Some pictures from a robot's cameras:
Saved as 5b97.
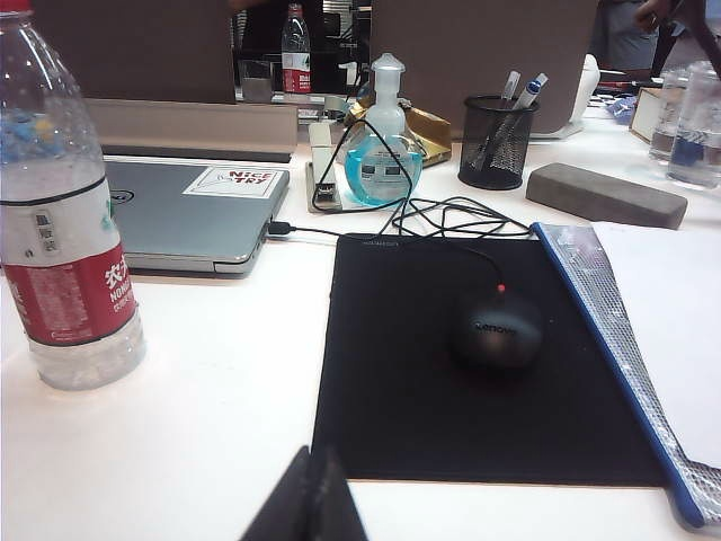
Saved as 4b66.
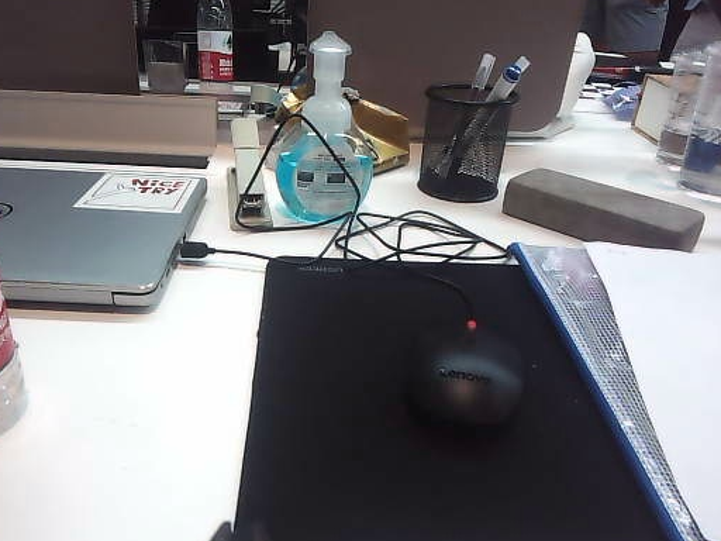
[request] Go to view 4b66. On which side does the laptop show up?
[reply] left
